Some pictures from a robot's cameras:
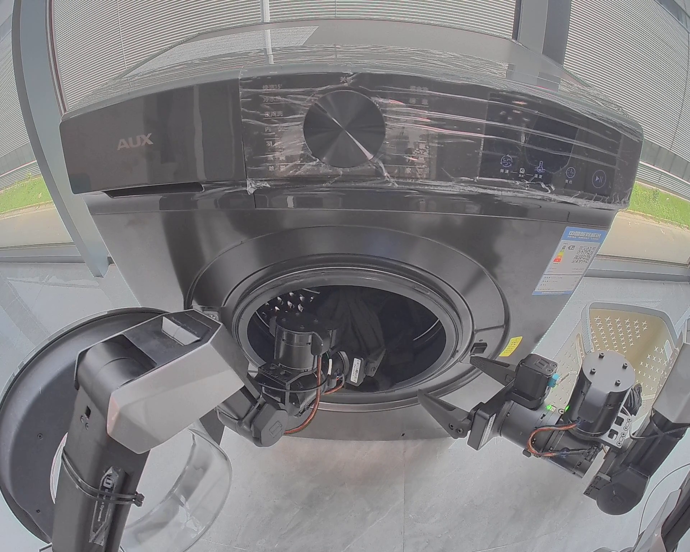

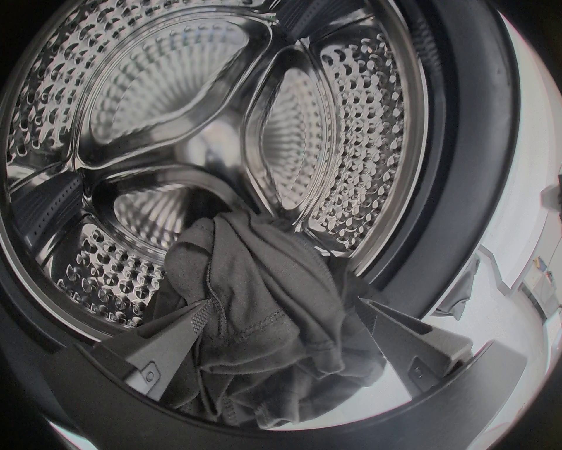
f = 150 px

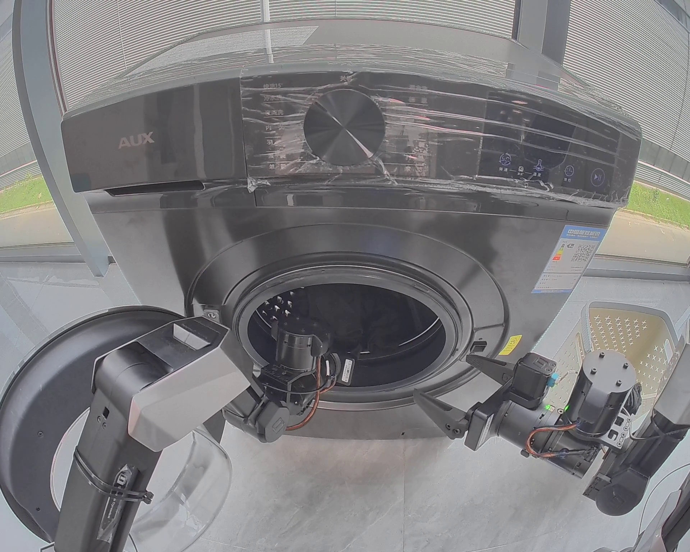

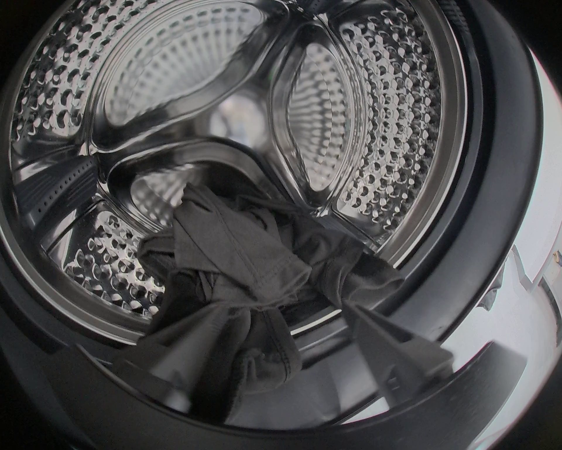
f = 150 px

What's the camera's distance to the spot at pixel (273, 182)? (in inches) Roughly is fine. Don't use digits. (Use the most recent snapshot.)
Ten inches.
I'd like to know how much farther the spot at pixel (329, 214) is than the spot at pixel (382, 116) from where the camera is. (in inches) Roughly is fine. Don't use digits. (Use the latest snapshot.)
Five inches.
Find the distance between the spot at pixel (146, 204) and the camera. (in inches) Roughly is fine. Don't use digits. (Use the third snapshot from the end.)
Eight inches.
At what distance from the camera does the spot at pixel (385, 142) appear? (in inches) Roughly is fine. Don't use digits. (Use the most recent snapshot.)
Nine inches.
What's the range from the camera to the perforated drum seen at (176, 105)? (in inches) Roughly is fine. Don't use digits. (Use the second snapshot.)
Six inches.
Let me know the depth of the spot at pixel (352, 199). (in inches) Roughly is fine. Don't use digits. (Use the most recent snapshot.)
Twelve inches.
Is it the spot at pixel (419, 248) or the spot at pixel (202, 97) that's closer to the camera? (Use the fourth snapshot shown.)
The spot at pixel (419, 248).
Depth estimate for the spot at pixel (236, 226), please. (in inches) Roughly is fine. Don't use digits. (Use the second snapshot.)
Five inches.
